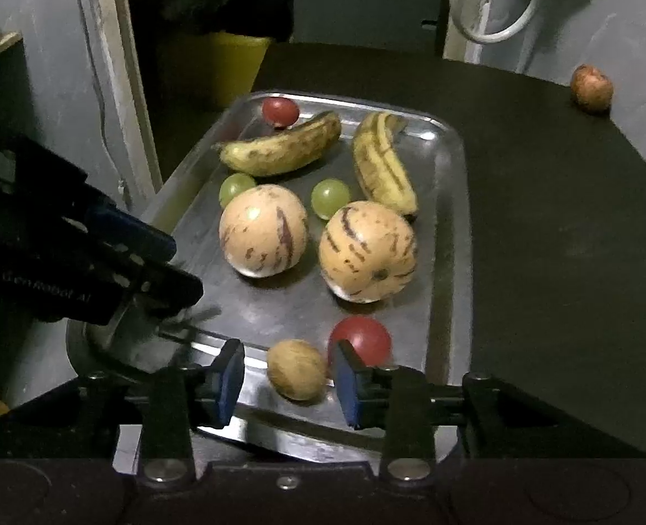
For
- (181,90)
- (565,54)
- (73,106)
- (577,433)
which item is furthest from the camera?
(181,90)

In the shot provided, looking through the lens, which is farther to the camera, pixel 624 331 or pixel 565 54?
pixel 565 54

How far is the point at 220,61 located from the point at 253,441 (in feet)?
5.585

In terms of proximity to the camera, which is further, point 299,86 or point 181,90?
point 181,90

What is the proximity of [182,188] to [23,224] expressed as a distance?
164 millimetres

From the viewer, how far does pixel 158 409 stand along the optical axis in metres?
0.074

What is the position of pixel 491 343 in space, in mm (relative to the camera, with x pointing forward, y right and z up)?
(221, 97, -46)

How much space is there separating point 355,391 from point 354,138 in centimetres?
23.9

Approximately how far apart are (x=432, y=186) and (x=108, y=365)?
0.253 m

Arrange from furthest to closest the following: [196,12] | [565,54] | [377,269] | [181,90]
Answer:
[181,90]
[196,12]
[565,54]
[377,269]

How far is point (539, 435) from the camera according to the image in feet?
0.212

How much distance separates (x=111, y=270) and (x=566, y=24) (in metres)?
0.741

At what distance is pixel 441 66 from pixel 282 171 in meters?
0.323

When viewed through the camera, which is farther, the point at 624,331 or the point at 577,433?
the point at 624,331

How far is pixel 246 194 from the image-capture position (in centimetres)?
22.0

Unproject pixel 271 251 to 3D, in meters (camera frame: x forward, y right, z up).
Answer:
(0.215, -0.026, 0.006)

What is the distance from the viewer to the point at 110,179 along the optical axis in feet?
3.155

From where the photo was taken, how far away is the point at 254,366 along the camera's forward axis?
0.667 ft

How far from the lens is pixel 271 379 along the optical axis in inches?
7.30

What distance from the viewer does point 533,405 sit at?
77 mm

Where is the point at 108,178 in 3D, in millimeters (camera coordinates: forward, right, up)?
(961, -554, 217)

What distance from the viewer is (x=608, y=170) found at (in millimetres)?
360

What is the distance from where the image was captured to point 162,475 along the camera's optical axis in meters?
0.053
